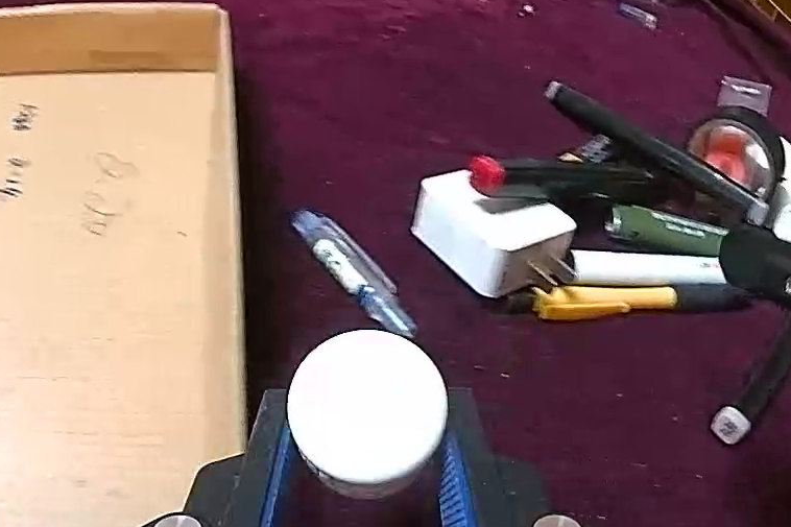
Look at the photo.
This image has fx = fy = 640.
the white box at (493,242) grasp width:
35 mm
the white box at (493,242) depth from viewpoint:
225 mm
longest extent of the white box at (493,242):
61 mm
